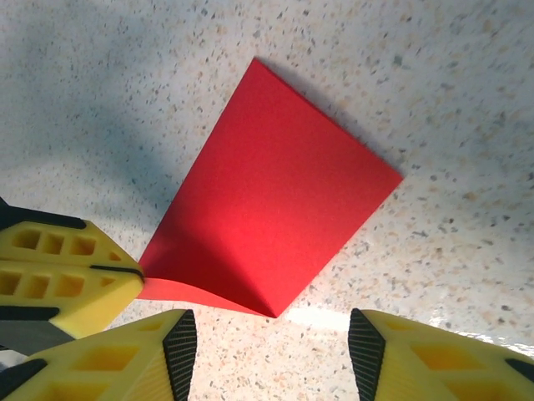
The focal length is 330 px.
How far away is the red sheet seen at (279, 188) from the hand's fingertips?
About 8.3 cm straight-line.
